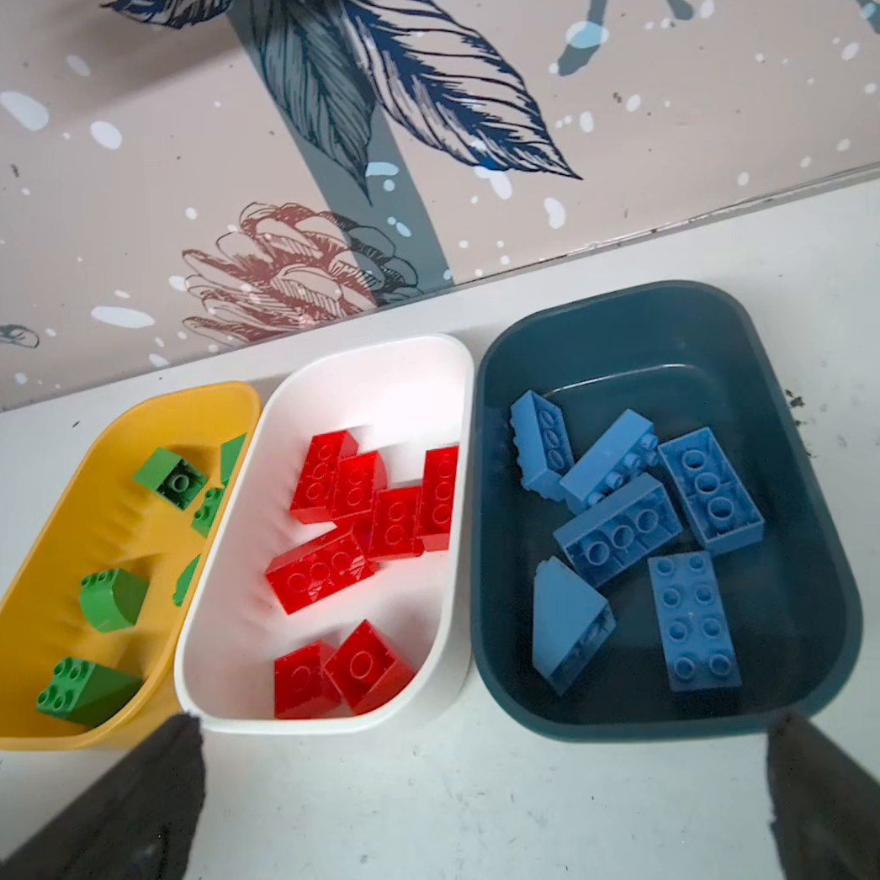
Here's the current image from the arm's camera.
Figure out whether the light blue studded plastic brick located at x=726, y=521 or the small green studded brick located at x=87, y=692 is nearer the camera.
the light blue studded plastic brick

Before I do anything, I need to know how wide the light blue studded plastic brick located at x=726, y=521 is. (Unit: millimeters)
~33 millimeters

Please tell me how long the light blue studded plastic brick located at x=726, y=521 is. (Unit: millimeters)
~68 millimeters

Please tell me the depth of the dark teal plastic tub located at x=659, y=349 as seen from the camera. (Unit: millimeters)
~388 millimeters

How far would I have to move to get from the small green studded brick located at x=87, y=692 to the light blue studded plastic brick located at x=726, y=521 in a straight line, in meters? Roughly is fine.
~0.39 meters

